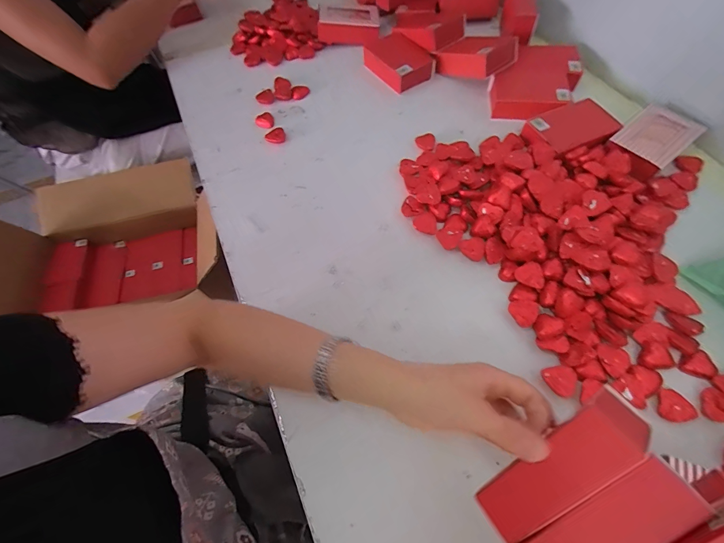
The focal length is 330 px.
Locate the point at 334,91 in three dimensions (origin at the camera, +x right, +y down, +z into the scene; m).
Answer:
(-0.050, -0.323, 0.595)

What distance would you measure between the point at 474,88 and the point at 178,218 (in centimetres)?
75.1

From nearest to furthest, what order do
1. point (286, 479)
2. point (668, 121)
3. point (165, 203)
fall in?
point (286, 479) < point (668, 121) < point (165, 203)

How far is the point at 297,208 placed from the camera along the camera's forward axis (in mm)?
486

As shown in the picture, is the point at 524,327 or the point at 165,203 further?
the point at 165,203

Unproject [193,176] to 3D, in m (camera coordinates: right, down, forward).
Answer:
(-0.405, -0.228, 0.795)

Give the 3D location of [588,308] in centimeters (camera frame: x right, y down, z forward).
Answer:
(25.7, 4.2, 37.6)

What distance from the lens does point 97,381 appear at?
0.892 feet

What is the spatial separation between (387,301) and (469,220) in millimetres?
155

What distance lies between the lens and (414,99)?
1.870 ft

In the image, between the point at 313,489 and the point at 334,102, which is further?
the point at 334,102

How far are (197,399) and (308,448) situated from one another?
26.0 centimetres

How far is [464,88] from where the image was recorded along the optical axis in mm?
572

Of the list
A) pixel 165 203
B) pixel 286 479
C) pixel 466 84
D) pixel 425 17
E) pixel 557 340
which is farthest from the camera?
pixel 165 203

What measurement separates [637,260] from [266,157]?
522 millimetres

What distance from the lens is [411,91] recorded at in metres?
0.580

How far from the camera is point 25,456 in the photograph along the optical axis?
182mm

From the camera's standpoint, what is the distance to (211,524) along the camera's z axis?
0.935 feet

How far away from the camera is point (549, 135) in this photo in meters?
0.473

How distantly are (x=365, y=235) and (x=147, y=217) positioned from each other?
69.8 cm

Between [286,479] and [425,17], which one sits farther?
[425,17]

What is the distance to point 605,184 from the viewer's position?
0.442 meters

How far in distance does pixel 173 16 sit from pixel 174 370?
804 millimetres
